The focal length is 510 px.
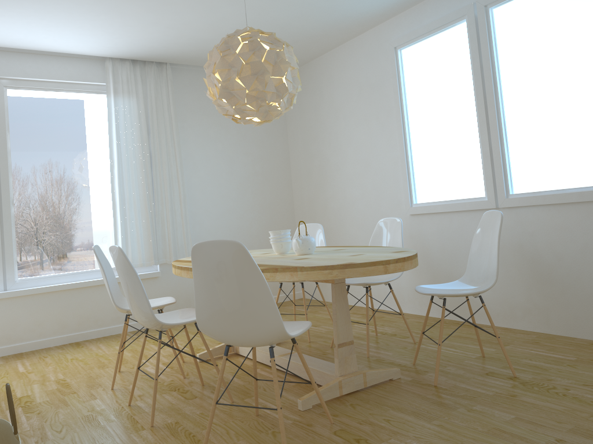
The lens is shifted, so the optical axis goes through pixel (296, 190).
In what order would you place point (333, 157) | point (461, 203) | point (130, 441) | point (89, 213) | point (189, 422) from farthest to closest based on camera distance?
point (333, 157), point (89, 213), point (461, 203), point (189, 422), point (130, 441)

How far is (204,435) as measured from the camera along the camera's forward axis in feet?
7.72

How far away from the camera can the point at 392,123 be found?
186 inches

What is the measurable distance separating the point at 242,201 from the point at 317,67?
172cm

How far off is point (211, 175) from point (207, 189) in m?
0.17

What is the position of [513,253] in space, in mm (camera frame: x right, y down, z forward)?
(1594, 469, 3758)

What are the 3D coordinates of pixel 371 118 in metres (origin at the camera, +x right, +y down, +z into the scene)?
(0.73, -0.69, 4.98)

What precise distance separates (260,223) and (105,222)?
1.70 metres

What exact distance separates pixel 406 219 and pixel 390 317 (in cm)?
88

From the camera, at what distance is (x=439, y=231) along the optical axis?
171 inches

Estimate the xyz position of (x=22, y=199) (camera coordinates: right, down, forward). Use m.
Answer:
(-2.50, 0.09, 4.69)

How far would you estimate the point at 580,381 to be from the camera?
261 centimetres

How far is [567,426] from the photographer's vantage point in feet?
6.95

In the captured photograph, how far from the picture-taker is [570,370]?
9.12ft

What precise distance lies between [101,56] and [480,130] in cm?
366

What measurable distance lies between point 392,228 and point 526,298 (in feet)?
3.50

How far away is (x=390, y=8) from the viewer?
4.47m

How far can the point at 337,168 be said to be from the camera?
215 inches

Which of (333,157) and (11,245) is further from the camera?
(333,157)

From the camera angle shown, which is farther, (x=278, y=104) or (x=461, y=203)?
(x=461, y=203)

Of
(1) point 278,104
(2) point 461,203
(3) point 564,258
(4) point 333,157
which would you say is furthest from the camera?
(4) point 333,157

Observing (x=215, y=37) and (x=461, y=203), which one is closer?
(x=461, y=203)

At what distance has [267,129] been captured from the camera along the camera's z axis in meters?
6.09
